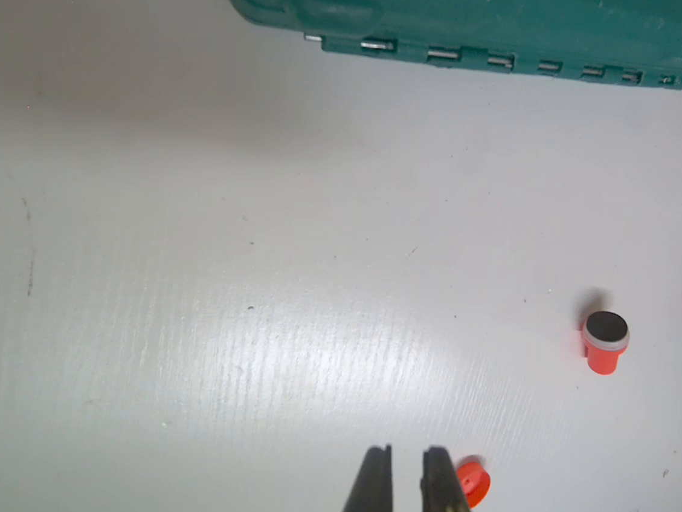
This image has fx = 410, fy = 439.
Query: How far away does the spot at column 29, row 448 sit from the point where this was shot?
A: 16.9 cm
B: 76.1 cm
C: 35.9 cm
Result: A: 16.9 cm
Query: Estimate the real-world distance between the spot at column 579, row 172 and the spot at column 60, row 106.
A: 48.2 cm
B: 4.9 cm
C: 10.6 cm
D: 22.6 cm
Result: D: 22.6 cm
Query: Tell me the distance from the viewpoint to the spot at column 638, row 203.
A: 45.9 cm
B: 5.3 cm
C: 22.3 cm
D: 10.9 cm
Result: C: 22.3 cm
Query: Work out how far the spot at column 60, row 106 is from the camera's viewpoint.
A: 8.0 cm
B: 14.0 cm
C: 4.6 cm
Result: B: 14.0 cm
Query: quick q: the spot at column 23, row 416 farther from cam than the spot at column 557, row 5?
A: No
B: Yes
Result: B: Yes
